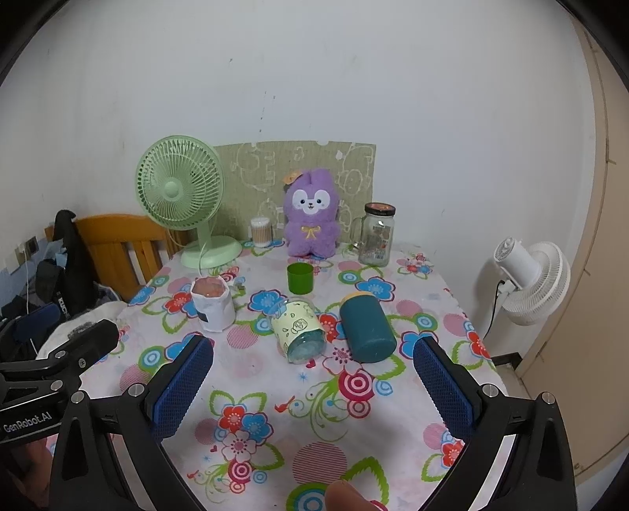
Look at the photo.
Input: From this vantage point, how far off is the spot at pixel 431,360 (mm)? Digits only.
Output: 90
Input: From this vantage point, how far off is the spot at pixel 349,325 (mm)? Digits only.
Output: 344
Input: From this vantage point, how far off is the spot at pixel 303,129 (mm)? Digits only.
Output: 552
